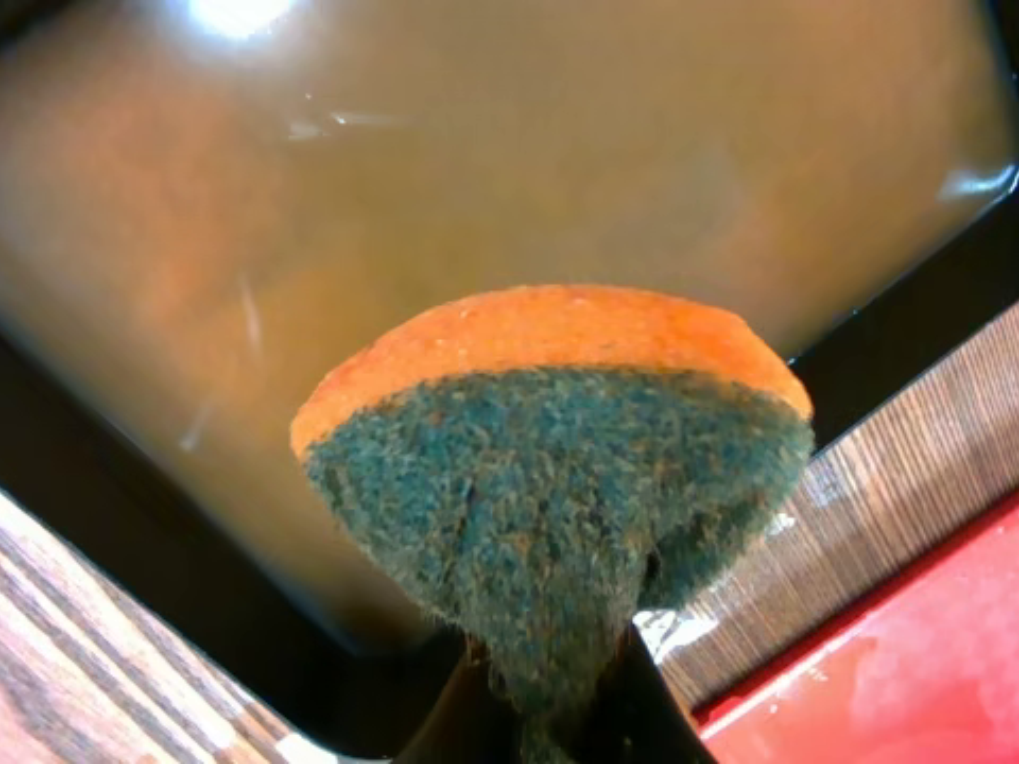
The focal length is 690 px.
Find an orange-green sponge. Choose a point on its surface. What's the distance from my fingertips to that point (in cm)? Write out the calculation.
Where the fingertips would meet: at (555, 627), depth ≈ 9.5 cm
Orange-green sponge: at (559, 459), depth ≈ 6.8 cm
Forward = object depth − fingertip depth = 6.8 − 9.5 = -2.7 cm
Right of the fingertips ≈ 0.1 cm
Down from the fingertips ≈ -2.6 cm
Distance = √(forward² + right² + down²) = √((-2.7)² + 0.1² + (-2.6)²) = 3.7 cm
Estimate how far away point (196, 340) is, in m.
0.17
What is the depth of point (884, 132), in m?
0.20
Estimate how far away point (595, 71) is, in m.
0.17
